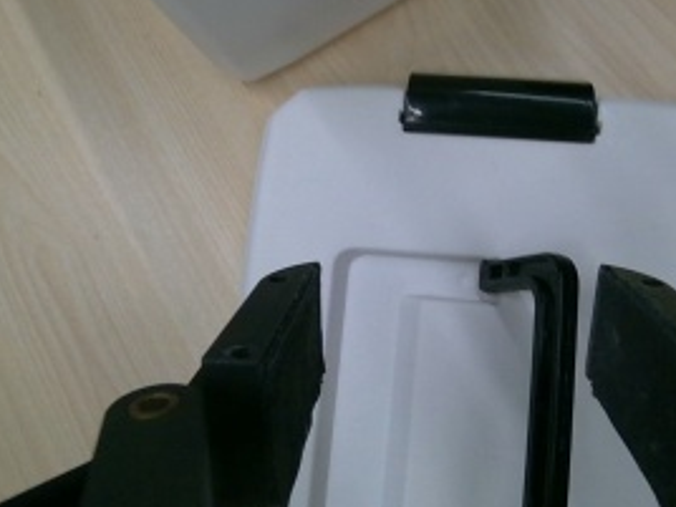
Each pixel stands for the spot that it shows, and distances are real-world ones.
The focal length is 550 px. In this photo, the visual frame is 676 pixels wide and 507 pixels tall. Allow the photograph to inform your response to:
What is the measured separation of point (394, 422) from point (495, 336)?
4.6 cm

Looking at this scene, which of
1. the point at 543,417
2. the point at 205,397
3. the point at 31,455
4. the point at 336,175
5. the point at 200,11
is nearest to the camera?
the point at 205,397

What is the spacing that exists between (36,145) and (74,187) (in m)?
0.03

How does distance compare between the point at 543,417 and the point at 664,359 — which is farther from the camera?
the point at 543,417

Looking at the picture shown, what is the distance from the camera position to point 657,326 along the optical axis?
75mm

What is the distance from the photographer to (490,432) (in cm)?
18.2

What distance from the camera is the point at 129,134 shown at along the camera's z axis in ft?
0.82

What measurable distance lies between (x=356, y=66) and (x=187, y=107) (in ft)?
0.24

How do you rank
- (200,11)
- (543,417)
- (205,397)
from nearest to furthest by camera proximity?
(205,397)
(543,417)
(200,11)

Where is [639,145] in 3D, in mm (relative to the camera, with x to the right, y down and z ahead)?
(107, -38, 183)

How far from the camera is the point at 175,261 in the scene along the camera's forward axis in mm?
239

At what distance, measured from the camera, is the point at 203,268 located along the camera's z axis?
236 mm

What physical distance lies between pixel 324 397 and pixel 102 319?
0.347ft

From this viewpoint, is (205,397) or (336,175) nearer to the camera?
(205,397)

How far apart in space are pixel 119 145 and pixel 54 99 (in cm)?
3.9

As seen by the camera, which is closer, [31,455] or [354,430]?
[354,430]

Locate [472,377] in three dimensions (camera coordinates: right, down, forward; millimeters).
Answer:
(47, 43, 185)

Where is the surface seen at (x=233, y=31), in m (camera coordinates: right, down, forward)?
(-0.036, -0.077, 0.198)

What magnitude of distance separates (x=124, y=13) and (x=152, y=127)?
0.06m

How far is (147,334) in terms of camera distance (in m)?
0.24

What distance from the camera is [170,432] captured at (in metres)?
0.06

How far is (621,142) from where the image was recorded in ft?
0.60

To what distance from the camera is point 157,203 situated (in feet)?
0.80
